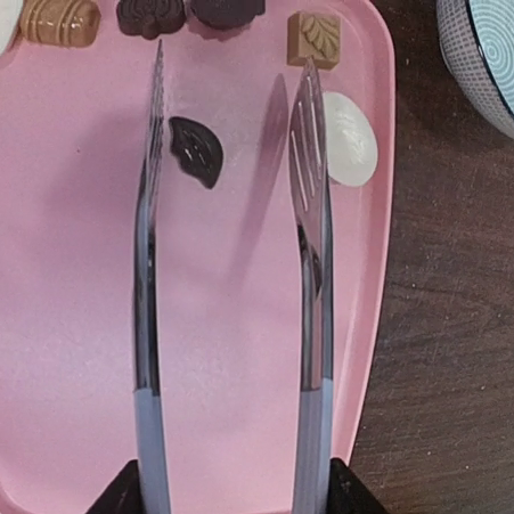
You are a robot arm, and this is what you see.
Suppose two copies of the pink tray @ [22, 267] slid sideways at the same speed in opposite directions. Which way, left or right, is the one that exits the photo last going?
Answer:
right
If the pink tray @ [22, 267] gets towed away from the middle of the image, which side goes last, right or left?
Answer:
right
